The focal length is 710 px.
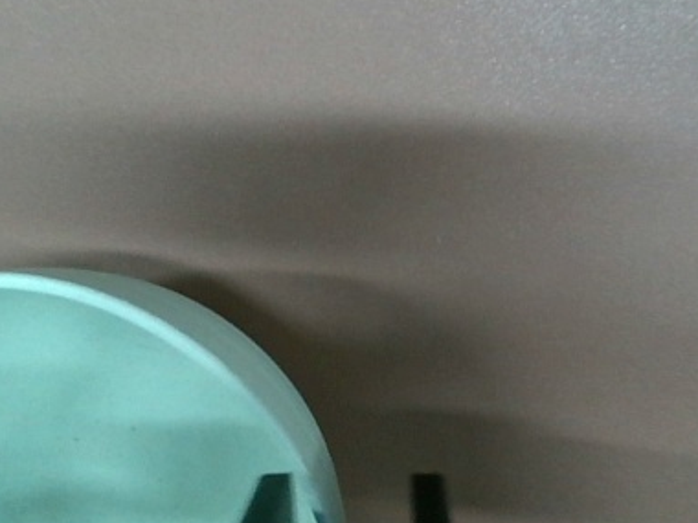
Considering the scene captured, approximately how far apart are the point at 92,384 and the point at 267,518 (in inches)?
3.34

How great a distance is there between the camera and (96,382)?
204 mm

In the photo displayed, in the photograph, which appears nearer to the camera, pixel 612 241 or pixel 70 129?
pixel 612 241

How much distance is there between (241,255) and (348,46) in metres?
0.06

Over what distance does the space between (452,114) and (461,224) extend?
0.03 meters

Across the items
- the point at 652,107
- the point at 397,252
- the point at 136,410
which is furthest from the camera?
the point at 136,410

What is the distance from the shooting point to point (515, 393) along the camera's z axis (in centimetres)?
18.5

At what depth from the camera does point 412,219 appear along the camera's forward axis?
178mm

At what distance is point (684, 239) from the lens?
0.17m

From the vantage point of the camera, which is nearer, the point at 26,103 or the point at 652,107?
the point at 652,107

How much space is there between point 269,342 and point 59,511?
8.3 cm

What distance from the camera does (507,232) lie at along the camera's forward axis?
0.571ft

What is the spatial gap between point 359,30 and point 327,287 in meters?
0.07

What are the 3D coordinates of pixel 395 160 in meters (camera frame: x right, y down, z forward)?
(0.012, -0.025, 0.175)

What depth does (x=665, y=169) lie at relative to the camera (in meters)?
0.16

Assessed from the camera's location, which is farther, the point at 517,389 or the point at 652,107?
the point at 517,389

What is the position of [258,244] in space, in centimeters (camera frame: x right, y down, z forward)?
(-2.3, -0.4, 18.8)

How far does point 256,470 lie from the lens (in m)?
0.20

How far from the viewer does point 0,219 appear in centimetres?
20.1

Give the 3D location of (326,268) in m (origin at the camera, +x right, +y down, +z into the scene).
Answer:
(-0.006, 0.002, 0.186)

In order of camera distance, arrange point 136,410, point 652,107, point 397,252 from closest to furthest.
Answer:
point 652,107 → point 397,252 → point 136,410

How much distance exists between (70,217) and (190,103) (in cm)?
4.7

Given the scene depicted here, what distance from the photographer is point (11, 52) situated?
188 millimetres
